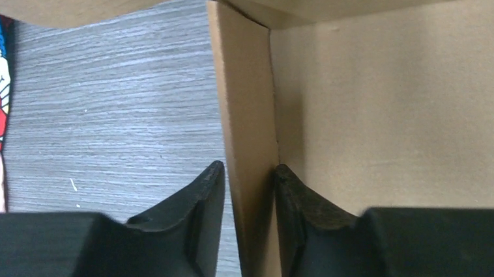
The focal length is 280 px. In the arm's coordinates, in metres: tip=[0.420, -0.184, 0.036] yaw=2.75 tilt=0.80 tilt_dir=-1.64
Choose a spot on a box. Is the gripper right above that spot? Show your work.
Box: pixel (372, 67)
Where the gripper would land: (256, 163)
Offset right in the picture ≈ 0.061 m
Offset up in the picture ≈ 0.052 m
Picture right, in the arm's axes = (cos(yaw), sin(yaw)) = (cos(2.75), sin(2.75)) = (-0.924, 0.382)
Picture up, in the arm's axes = (-sin(yaw), cos(yaw)) = (-0.382, -0.924)
Move = offset right × picture right + offset up × picture up = 0.061 × (-0.924, 0.382) + 0.052 × (-0.382, -0.924) = (-0.076, -0.025) m
Target = tip + move = (0.420, -0.184) + (-0.076, -0.025) = (0.344, -0.209) m
Length of the move = √((-0.076)² + (-0.025)²) = 0.080 m
Lined up (within 0.02 m)? 0.080 ≥ 0.02, so no
